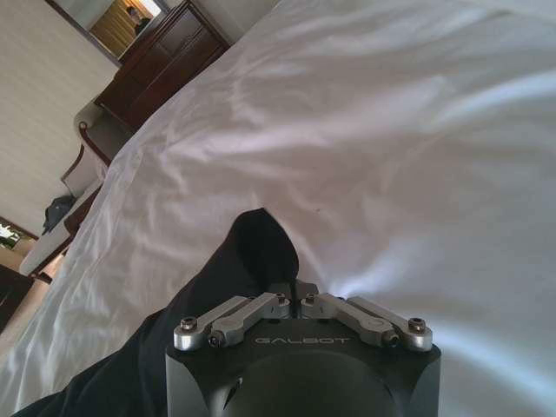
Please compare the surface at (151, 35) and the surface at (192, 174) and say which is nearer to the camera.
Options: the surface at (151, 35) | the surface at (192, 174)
the surface at (192, 174)
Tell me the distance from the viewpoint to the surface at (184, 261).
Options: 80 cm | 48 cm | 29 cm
48 cm
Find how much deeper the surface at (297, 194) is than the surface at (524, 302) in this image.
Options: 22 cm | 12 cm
22 cm
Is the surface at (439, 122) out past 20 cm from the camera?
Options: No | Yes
Yes
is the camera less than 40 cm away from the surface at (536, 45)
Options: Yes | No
Yes
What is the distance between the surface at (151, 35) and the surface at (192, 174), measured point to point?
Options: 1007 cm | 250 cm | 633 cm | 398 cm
250 cm
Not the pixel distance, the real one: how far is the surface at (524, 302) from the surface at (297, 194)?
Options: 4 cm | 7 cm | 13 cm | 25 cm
25 cm
